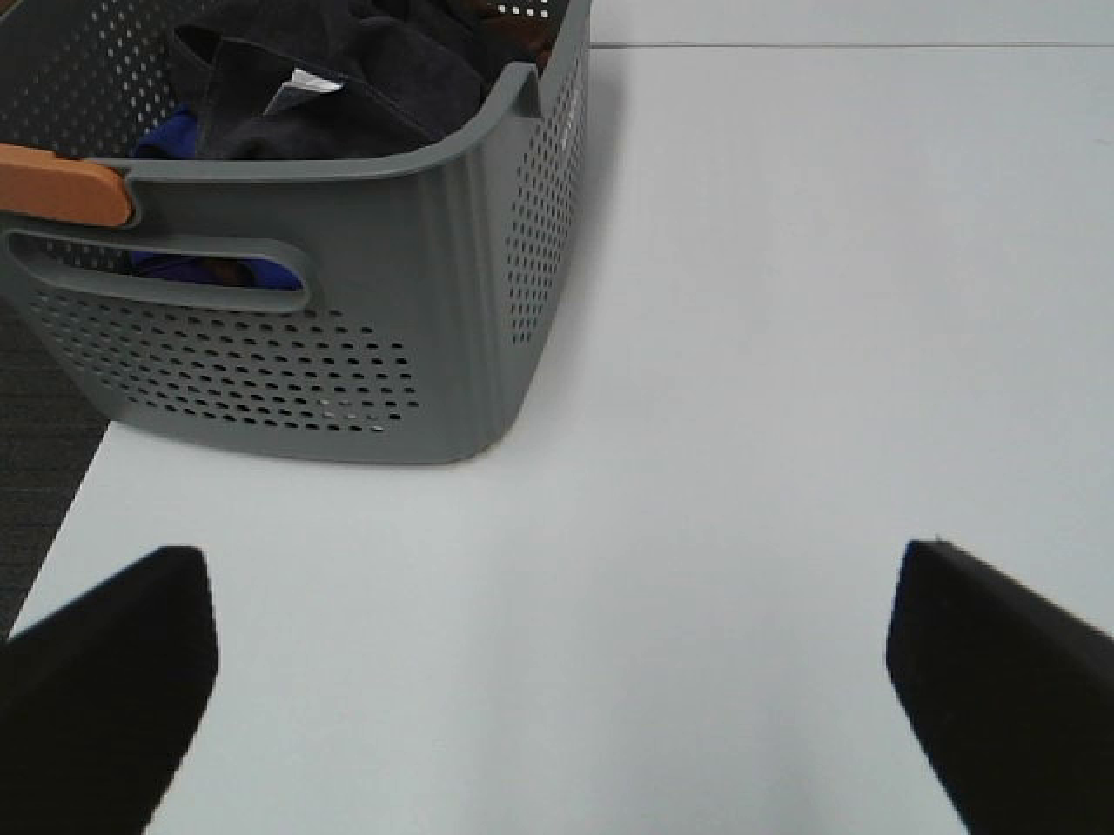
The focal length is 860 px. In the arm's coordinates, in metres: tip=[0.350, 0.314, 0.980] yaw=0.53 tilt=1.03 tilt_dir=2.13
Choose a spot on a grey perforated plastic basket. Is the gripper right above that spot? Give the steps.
Grey perforated plastic basket: at (402, 296)
Where the gripper would land: below the image
Offset right in the image ≈ -0.063 m
Offset up in the image ≈ 0.187 m
Image right, in the arm's axes = (cos(yaw), sin(yaw)) = (cos(0.53), sin(0.53)) = (0.863, 0.506)
Image up, in the arm's axes = (-sin(yaw), cos(yaw)) = (-0.506, 0.863)
Move = offset right × image right + offset up × image up = -0.063 × (0.863, 0.506) + 0.187 × (-0.506, 0.863) = (-0.149, 0.130) m
New position = tip + move = (0.350, 0.314) + (-0.149, 0.130) = (0.201, 0.444) m
Length of the move = √((-0.149)² + 0.130²) = 0.198 m
Lined up (within 0.02 m)? 0.198 ≥ 0.02, so no
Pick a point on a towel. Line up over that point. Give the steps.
Towel: at (408, 87)
Where the gripper would land: below the image
Offset right in the image ≈ -0.089 m
Offset up in the image ≈ 0.390 m
Image right, in the arm's axes = (cos(yaw), sin(yaw)) = (cos(0.53), sin(0.53)) = (0.863, 0.506)
Image up, in the arm's axes = (-sin(yaw), cos(yaw)) = (-0.506, 0.863)
Move = offset right × image right + offset up × image up = -0.089 × (0.863, 0.506) + 0.390 × (-0.506, 0.863) = (-0.274, 0.292) m
New position = tip + move = (0.350, 0.314) + (-0.274, 0.292) = (0.076, 0.606) m
Length of the move = √((-0.274)² + 0.292²) = 0.400 m
Already lined up (within 0.02 m)? 0.400 ≥ 0.02, so no
